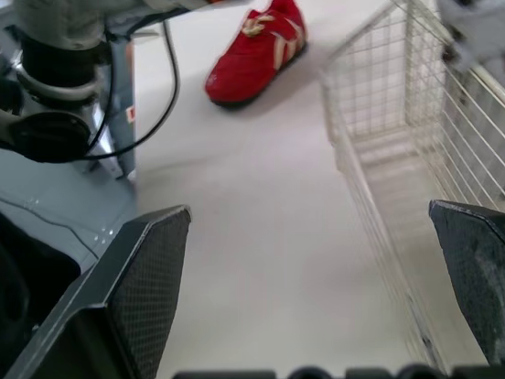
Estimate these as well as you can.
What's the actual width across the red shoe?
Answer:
about 7.1 cm
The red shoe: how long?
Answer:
about 15.5 cm
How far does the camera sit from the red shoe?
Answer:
about 40.8 cm
